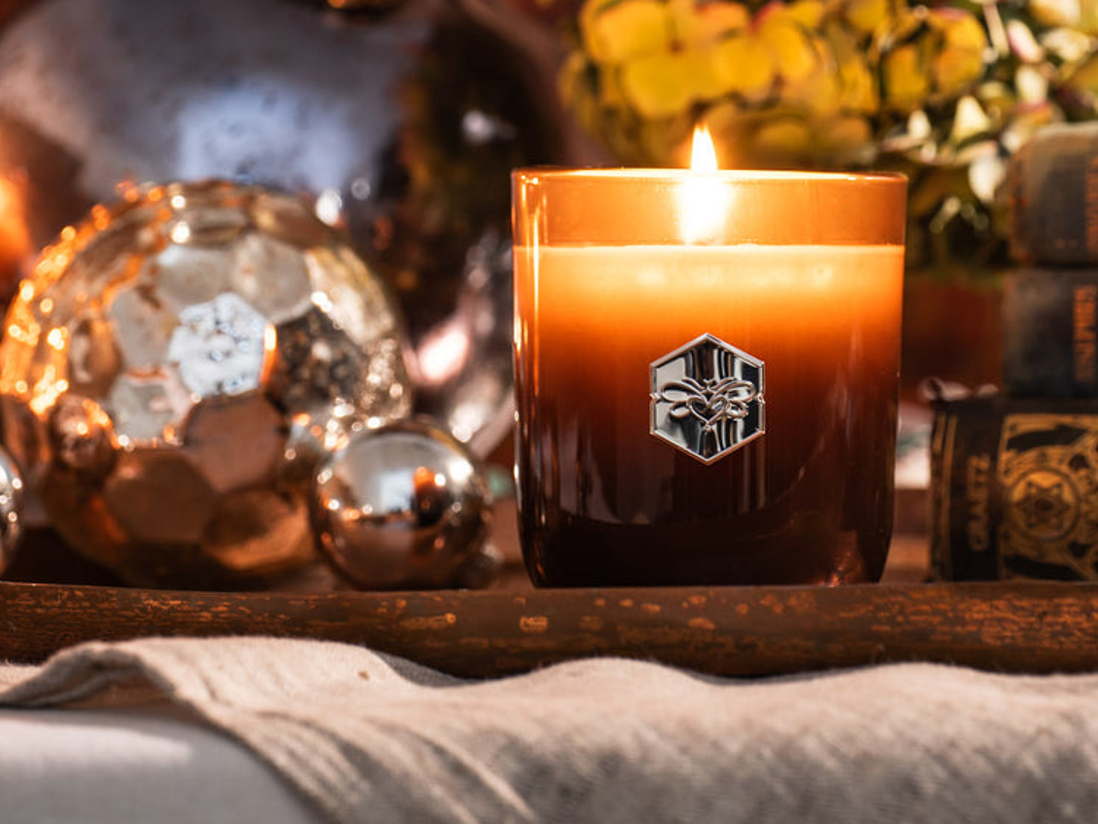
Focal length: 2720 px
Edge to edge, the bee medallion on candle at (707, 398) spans 2.4cm.
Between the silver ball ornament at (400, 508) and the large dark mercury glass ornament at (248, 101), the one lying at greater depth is the large dark mercury glass ornament.
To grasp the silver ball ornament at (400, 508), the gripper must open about 3.9cm.
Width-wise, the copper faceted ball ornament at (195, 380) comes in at 9.4cm.
